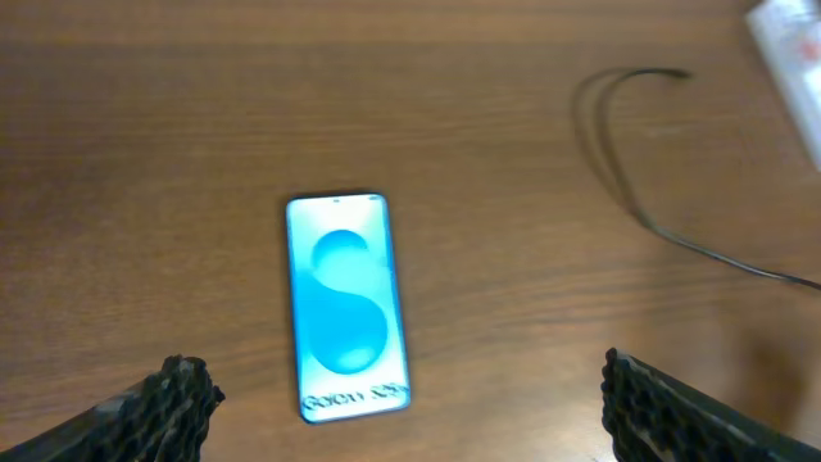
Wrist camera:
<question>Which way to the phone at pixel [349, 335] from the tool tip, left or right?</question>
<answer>left</answer>
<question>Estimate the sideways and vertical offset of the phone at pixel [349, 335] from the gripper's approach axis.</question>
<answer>4.3 centimetres to the left, then 12.4 centimetres down</answer>
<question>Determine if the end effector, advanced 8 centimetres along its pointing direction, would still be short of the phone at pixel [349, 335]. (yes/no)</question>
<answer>yes</answer>
